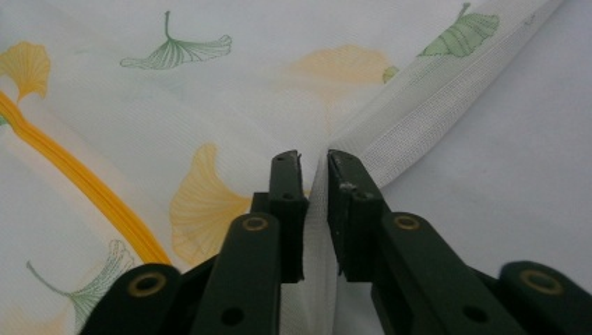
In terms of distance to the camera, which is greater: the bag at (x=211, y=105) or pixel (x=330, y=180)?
the bag at (x=211, y=105)
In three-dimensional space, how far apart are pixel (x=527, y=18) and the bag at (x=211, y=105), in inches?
5.3 inches
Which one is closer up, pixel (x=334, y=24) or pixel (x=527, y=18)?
pixel (x=527, y=18)
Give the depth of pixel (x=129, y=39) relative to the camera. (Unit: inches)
6.9 inches
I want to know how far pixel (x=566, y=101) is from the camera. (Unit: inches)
4.5 inches
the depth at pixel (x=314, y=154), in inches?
4.6 inches
